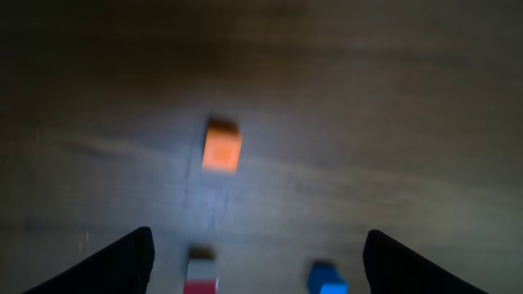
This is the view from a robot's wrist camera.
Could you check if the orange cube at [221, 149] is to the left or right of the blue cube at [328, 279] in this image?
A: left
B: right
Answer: A
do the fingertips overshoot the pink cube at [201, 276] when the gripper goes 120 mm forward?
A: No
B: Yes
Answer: B
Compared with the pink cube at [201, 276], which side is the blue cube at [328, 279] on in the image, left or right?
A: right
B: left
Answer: A
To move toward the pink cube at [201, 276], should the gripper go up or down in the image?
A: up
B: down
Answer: B
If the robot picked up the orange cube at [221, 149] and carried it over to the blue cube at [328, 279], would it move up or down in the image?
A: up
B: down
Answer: B
